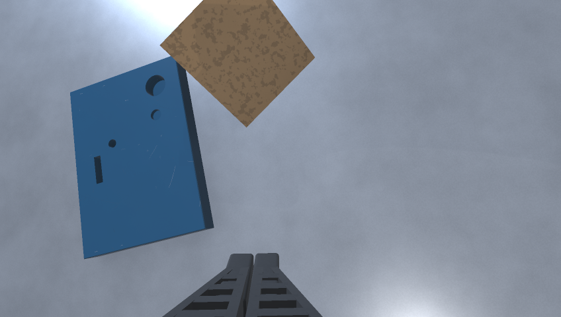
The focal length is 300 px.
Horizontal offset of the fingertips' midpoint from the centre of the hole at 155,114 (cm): 14.8 centimetres
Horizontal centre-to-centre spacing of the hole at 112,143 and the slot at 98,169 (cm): 2.4 centimetres
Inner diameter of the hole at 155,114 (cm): 0.9 centimetres
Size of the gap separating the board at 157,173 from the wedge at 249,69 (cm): 1.3 centimetres
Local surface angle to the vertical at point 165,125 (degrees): 90 deg
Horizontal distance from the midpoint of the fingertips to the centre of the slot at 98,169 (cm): 16.9 centimetres
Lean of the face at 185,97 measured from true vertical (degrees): 1 deg
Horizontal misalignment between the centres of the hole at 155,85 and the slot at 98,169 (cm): 8.3 centimetres
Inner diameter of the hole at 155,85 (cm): 1.8 centimetres
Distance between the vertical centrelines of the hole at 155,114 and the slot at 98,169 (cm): 6.6 centimetres
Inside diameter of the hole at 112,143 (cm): 0.7 centimetres
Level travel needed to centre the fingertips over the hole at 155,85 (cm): 16.8 centimetres
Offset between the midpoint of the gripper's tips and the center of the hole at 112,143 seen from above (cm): 16.8 centimetres
